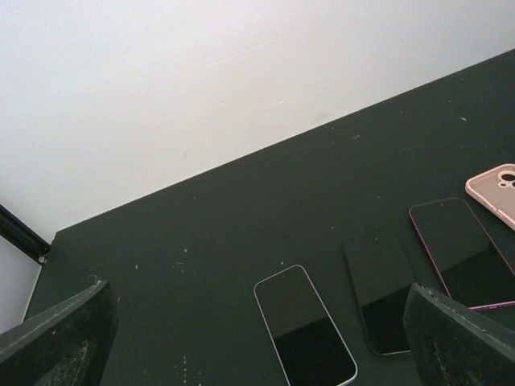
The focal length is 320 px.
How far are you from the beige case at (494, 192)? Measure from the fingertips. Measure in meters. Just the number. 0.44
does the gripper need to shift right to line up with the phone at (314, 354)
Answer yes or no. yes
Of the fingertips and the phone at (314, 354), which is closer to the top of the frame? the fingertips
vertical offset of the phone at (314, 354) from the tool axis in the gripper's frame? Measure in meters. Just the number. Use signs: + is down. 0.23
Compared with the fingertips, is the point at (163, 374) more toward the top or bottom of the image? bottom
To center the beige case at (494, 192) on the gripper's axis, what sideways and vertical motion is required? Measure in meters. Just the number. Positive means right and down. [0.31, 0.10]
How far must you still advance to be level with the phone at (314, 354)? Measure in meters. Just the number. 0.16
